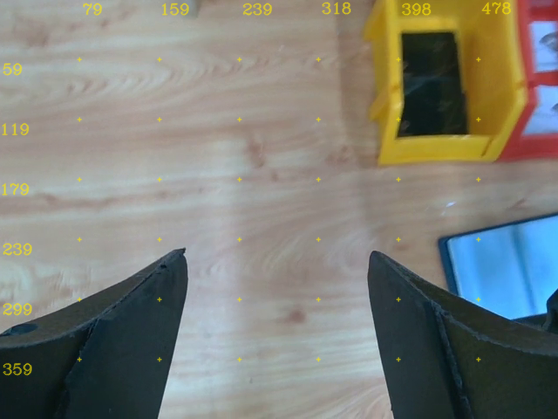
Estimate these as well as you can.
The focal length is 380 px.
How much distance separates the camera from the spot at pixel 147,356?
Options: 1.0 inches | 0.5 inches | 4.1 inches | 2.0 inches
4.1 inches

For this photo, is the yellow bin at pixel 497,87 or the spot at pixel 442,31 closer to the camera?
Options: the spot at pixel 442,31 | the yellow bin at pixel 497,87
the yellow bin at pixel 497,87

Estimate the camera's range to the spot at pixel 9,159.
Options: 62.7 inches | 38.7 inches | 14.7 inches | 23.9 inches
14.7 inches

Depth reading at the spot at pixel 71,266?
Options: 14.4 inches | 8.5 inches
14.4 inches

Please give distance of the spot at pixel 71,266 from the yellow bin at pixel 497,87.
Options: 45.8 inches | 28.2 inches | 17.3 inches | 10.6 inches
17.3 inches

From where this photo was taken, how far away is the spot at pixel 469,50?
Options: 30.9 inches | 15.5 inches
15.5 inches

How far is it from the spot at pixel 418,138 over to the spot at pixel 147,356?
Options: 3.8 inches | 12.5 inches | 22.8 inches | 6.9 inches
12.5 inches

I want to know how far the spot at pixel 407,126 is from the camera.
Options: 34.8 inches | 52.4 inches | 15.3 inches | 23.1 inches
15.3 inches

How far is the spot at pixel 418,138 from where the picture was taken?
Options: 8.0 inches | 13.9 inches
13.9 inches

